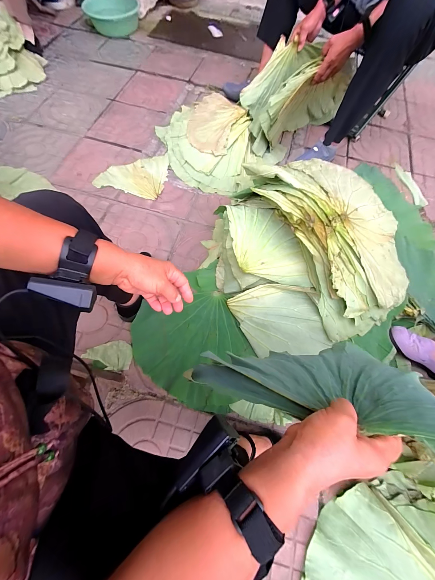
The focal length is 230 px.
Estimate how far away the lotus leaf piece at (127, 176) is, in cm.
98.5
